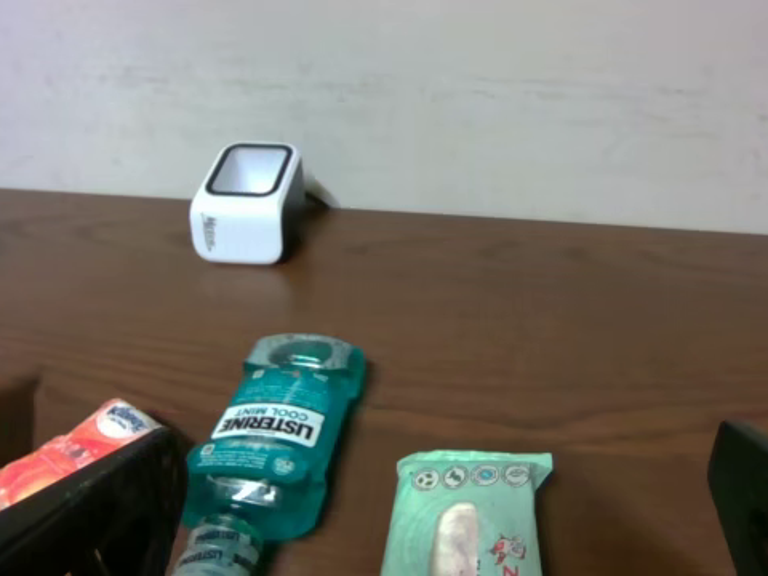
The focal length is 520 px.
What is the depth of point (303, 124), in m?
0.578
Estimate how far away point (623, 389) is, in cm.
35.7
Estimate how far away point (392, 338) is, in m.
0.404
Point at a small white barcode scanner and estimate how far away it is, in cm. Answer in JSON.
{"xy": [248, 199], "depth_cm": 47.7}
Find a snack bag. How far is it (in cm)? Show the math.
Pixel: (463, 522)
Edges: (394, 513), (533, 513)
Span in the image = 533 - 394 = 139 px
Actual span: about 6.4 cm
Depth = focal length * actual span / span in the image = 520 * 6.4 / 139 = 23.9 cm
